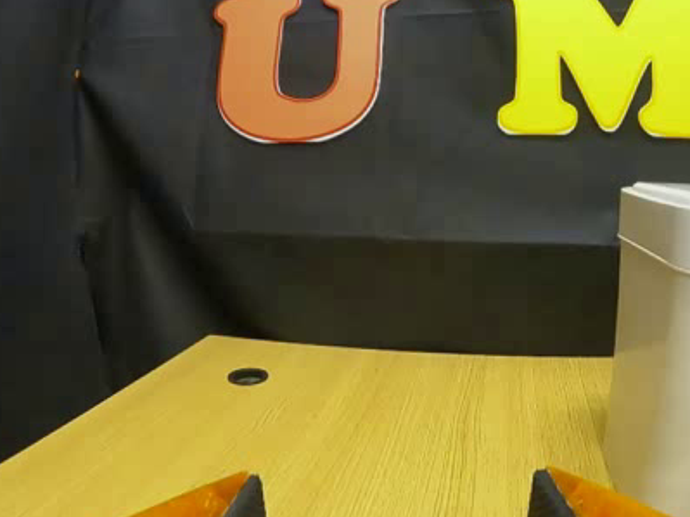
how much behind the spot at pixel x=649, y=476 is the spot at pixel x=377, y=249
(Unit: millimeters) Reply in plain English.
Answer: My estimate is 508 millimetres.
What's the distance between the spot at pixel x=229, y=47 and the spot at pixel x=431, y=376? (Unit: millimeters) Reply in plain English.
Answer: About 692 millimetres, straight-line.
From the camera, how far is the spot at pixel x=229, y=47? (Unit: millimeters) Reply in plain English.
Answer: That's 881 millimetres.
Straight-line distance, the spot at pixel x=379, y=102 to the spot at pixel x=580, y=382? (Unit: millimeters) Reply in plain English.
Answer: Close to 539 millimetres.
